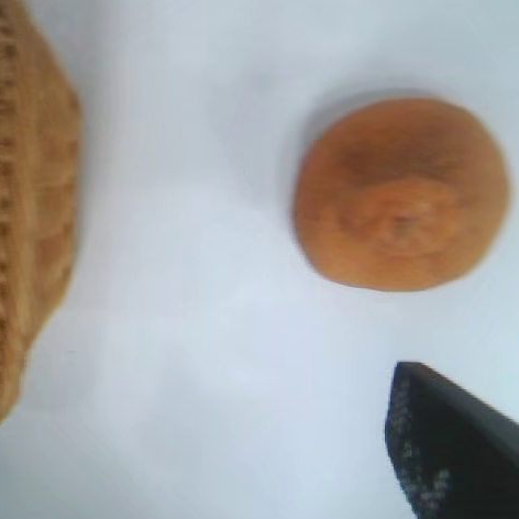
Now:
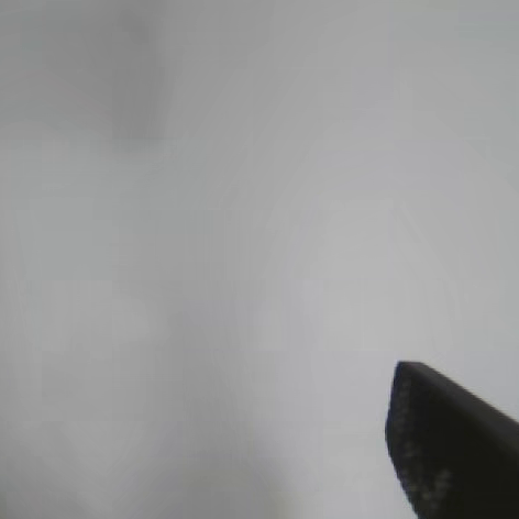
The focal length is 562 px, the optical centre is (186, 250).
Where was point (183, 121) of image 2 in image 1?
[496, 108]
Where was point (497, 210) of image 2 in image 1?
out of view
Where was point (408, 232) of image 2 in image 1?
out of view
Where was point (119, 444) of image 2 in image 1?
[351, 469]
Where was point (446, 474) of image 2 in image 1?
on the gripper
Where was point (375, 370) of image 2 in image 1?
out of view
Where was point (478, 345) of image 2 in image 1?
out of view
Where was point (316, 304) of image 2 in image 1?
out of view
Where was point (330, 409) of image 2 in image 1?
out of view
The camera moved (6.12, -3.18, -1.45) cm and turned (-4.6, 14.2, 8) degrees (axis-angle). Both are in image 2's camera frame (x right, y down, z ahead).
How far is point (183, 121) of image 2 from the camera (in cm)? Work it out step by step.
In image 1: (496, 108)
Lens distortion: small
With the camera's turn undone = (496, 108) rotated by (4.6, -14.2, -8) degrees = (315, 44)
Parallax in x = 315 − 183 = 132 px
Pixels from centre = 315 − 186 = 129 px
Depth = (focal length × move right − pixels from centre × move ahead) / parallax = (562 × 6.12 − 129 × (-1.45)) / 132 = (3439.44 − (-187.05)) / 132 = 3626.49 / 132 = 27.5 cm
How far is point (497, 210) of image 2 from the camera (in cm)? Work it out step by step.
In image 1: out of view, so can't triangulate
Estimated depth ≈ 29.3 cm
